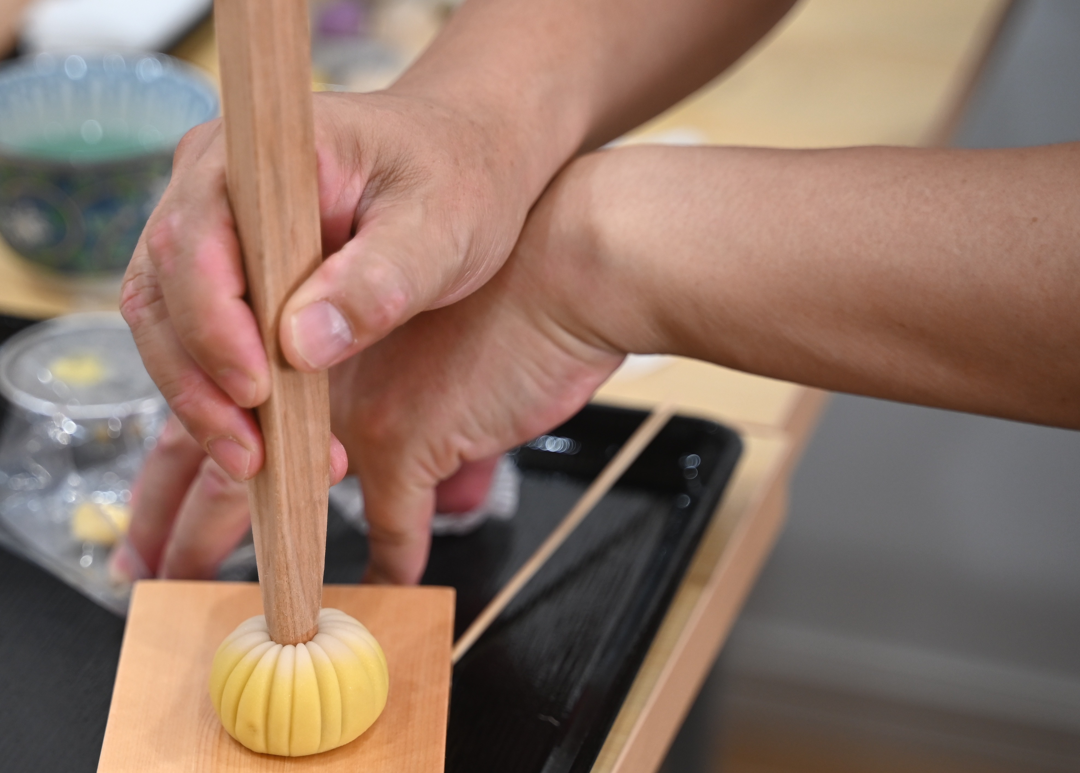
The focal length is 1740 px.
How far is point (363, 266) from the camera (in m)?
0.338
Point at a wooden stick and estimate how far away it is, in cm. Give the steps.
Location: (567, 525)
Opposite edges: (453, 662), (671, 404)
Size in pixels = sqrt((671 - 453)^2 + (662 - 404)^2) = 338 px
True size ≈ 9.5 cm
Depth = focal length * true size / size in pixels = 1740 * 9.5 / 338 = 48.9 cm
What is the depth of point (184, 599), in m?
0.409
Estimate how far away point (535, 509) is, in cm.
50.4
